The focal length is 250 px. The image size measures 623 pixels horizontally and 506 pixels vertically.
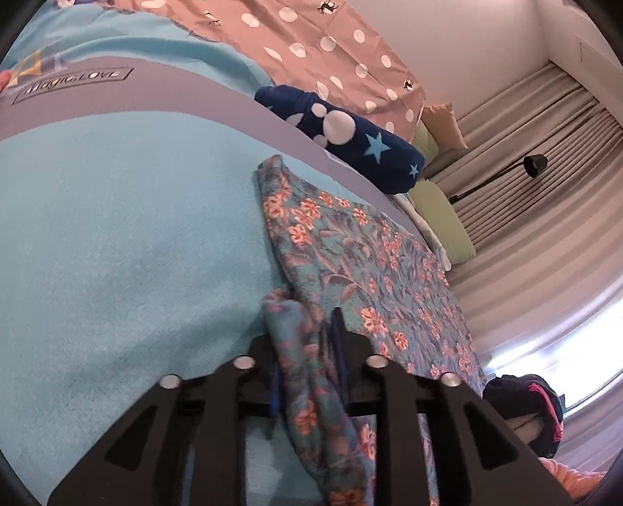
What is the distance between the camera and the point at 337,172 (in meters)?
0.282

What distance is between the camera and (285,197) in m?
0.160

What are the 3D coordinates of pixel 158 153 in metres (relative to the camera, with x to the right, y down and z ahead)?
(-0.091, -0.059, 0.116)

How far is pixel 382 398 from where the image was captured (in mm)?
62

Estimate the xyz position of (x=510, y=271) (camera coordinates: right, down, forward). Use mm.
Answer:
(1153, 107, 1069)

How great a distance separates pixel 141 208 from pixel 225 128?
0.106 metres

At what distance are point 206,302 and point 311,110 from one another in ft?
1.261

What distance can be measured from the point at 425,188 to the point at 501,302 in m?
0.827

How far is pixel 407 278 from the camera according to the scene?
0.272 meters

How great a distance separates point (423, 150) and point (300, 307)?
1476 millimetres

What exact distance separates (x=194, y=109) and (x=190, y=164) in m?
0.081

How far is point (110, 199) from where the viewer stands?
0.288 feet

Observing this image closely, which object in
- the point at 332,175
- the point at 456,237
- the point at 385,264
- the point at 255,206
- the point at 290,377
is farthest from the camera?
the point at 456,237

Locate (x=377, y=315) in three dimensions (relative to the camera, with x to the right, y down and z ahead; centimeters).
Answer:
(4.5, 4.3, 16.0)

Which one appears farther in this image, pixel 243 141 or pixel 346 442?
pixel 243 141

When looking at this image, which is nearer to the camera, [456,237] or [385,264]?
[385,264]

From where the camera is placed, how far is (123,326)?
68 millimetres

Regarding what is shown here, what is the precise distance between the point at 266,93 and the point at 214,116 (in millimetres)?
235

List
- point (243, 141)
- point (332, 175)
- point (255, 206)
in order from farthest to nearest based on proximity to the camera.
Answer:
point (332, 175) → point (243, 141) → point (255, 206)

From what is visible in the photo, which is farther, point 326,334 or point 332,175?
point 332,175

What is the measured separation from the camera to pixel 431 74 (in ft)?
3.319

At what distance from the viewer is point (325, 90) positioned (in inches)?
25.06

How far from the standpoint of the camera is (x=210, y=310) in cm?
9.3
